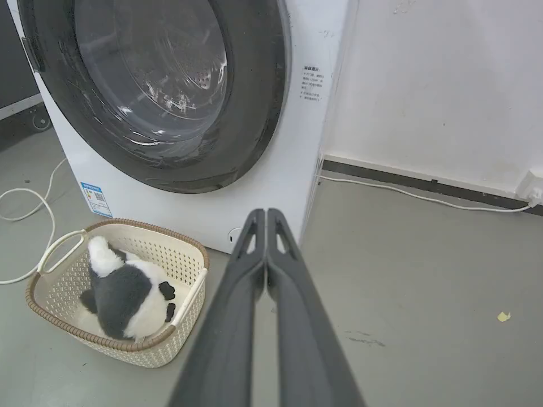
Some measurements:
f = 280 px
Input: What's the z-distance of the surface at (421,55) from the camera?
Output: Somewhere near 782 millimeters.
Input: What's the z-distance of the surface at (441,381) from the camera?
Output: Somewhere near 547 millimeters.
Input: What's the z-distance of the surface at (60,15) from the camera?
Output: Somewhere near 437 millimeters.
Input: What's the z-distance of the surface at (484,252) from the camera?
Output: Somewhere near 817 millimeters.
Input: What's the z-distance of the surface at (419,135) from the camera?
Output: Somewhere near 918 millimeters.
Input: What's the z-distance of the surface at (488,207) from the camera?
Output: Somewhere near 969 millimeters.
